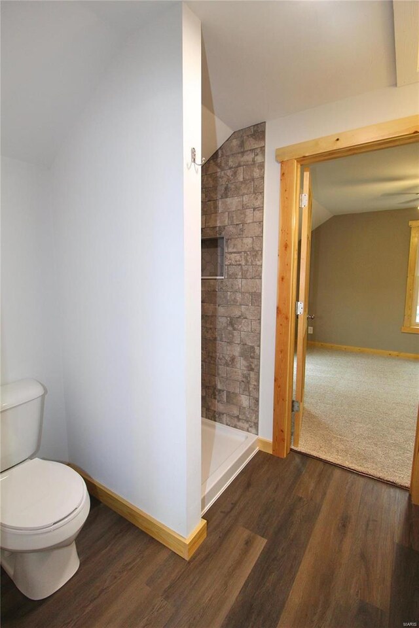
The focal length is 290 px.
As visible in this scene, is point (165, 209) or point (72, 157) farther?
point (72, 157)

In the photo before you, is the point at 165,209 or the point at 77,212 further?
the point at 77,212

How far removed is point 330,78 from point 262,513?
2437 mm

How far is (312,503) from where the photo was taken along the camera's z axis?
1.74 metres

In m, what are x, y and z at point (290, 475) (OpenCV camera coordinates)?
(0.55, 1.11, 1.98)

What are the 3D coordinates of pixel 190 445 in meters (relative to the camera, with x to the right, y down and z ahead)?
(-0.09, 0.62, 1.36)

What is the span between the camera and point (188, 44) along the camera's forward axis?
1146 mm

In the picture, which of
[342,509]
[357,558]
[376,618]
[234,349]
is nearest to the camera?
[376,618]

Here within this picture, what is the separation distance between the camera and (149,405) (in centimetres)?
144

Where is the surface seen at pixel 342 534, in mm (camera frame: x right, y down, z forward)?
(706, 1171, 1529)

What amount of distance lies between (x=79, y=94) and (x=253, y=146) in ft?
3.79

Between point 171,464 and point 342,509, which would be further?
point 342,509

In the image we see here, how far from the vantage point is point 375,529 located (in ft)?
5.12

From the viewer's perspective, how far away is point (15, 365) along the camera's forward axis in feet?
5.49

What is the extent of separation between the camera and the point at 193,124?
1206mm

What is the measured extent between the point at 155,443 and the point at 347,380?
10.4 ft

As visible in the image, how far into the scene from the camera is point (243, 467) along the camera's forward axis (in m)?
2.07

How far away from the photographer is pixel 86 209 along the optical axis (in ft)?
5.12

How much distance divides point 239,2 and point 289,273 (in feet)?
4.40

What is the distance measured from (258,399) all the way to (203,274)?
44.2 inches

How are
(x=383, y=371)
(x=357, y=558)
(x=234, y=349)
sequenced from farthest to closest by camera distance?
(x=383, y=371)
(x=234, y=349)
(x=357, y=558)

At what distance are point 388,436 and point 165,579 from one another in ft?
6.81

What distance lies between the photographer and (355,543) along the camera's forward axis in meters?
1.48
